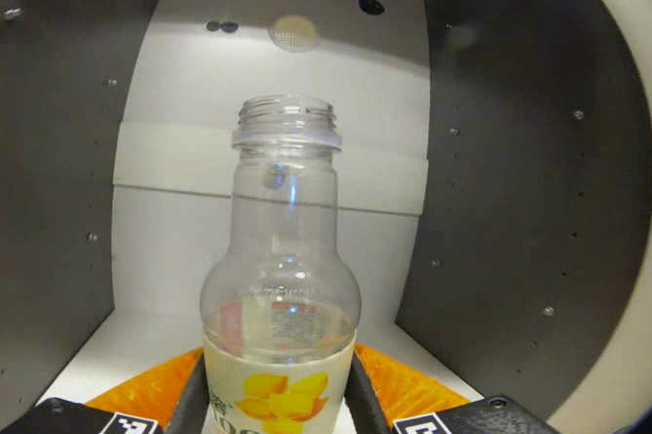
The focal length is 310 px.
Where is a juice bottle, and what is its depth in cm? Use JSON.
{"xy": [280, 324], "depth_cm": 8.2}
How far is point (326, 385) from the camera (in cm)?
8.5
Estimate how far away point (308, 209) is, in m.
0.092
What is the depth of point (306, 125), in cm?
9.1
